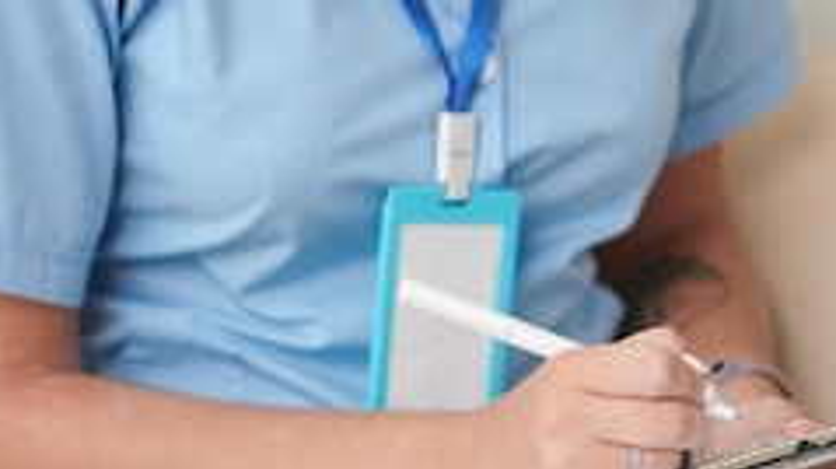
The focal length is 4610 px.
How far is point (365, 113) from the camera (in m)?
1.751
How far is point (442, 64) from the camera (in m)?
1.767
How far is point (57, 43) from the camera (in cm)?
170.4
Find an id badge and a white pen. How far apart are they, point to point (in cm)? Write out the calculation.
Id badge: pixel (449, 267), depth ≈ 178.8 cm
White pen: pixel (529, 334), depth ≈ 166.9 cm
Offset in the image plane ≈ 5.3 cm
Depth offset = 178.8 − 166.9 = 11.9 cm
Distance = √(offset in the image plane² + depth offset²) = √(5.3² + 11.9²) = 13.0 cm
